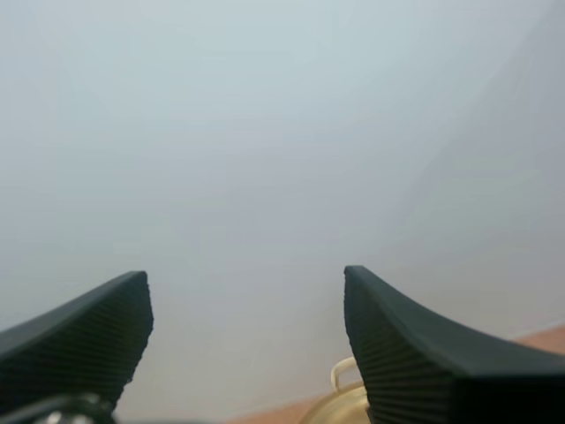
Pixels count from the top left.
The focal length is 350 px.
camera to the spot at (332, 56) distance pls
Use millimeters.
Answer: Approx. 460 millimeters
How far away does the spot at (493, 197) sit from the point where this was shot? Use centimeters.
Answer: Approx. 48.4 centimeters
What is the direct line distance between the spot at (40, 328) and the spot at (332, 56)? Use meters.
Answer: Approx. 0.465 meters
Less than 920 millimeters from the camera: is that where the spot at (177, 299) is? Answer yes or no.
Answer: Yes
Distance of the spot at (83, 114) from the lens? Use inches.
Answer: Approx. 17.6 inches
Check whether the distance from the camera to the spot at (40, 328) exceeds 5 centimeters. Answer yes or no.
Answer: Yes
